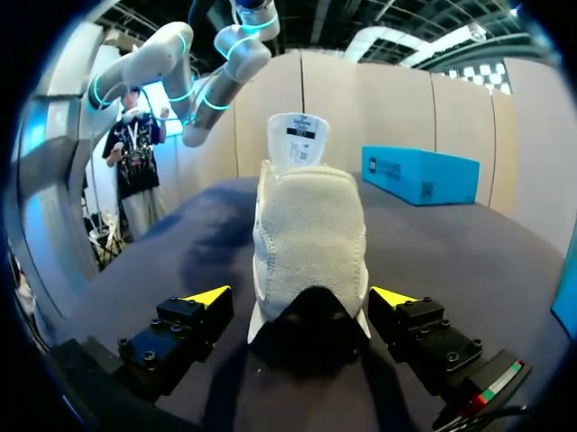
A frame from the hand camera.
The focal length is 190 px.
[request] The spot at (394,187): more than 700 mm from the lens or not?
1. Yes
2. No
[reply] 2.
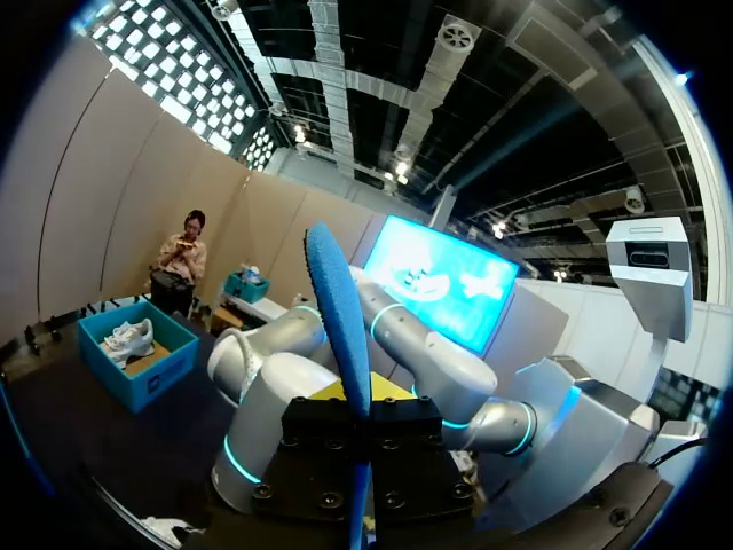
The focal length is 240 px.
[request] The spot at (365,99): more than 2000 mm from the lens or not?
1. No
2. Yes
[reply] 2.
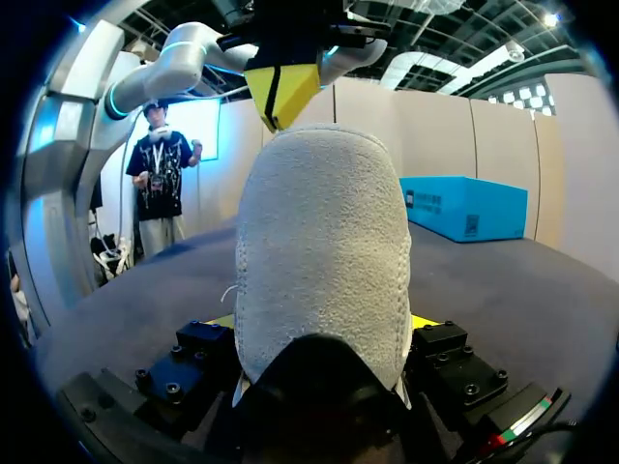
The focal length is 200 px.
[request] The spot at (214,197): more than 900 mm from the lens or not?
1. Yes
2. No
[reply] 1.
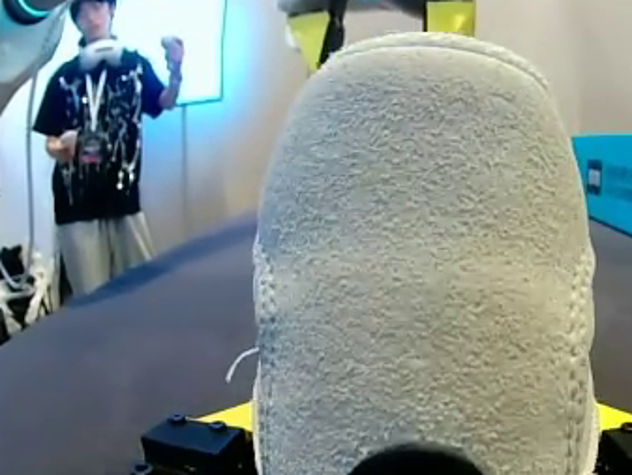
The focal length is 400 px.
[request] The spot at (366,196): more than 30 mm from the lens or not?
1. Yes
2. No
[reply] 1.
